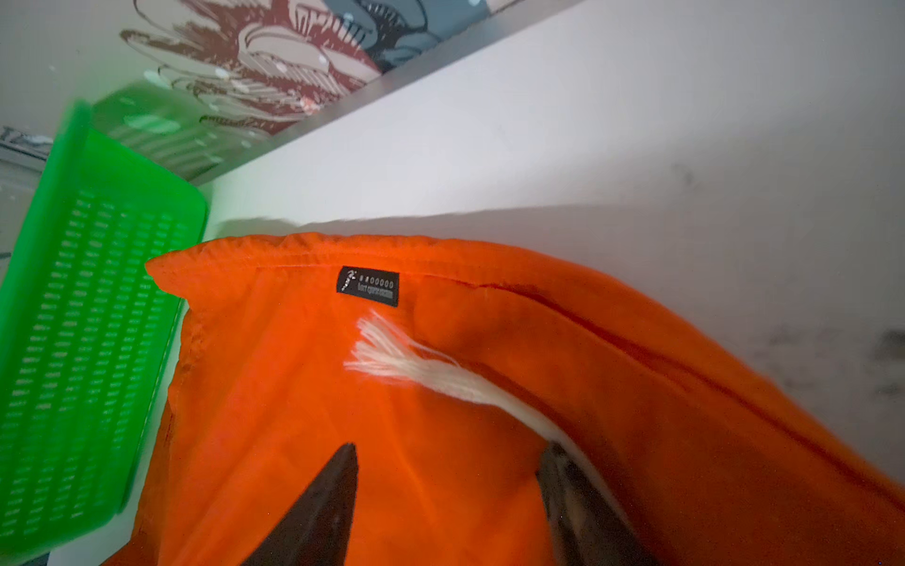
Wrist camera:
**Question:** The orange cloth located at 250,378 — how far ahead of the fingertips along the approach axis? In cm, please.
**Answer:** 8.5 centimeters

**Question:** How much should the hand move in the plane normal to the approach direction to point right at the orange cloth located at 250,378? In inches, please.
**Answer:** left 4.7 inches; down 1.9 inches

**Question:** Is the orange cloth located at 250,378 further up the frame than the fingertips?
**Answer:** yes

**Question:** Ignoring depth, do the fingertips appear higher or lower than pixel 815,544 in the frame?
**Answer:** higher

